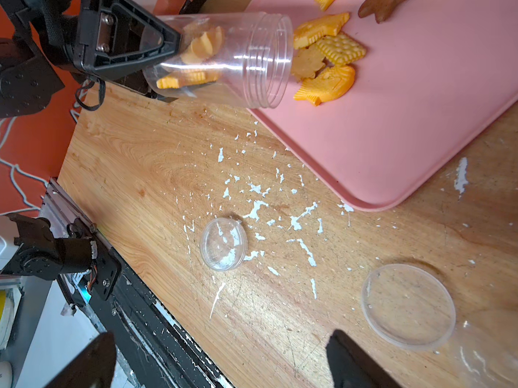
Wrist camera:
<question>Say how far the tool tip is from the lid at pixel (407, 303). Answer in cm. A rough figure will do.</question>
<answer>20 cm</answer>
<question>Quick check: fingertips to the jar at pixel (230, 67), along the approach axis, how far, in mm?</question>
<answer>158 mm</answer>
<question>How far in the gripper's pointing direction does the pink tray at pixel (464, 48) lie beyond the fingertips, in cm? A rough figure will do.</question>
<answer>19 cm</answer>
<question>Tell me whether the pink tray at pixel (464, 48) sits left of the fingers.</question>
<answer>no</answer>
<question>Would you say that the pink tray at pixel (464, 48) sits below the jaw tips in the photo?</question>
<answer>no</answer>
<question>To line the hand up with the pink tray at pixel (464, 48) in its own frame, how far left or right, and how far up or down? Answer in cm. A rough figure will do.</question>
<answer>right: 21 cm, then up: 10 cm</answer>
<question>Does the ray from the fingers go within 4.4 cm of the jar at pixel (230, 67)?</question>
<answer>no</answer>
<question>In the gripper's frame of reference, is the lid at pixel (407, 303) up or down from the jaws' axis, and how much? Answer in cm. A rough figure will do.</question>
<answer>down: 8 cm</answer>
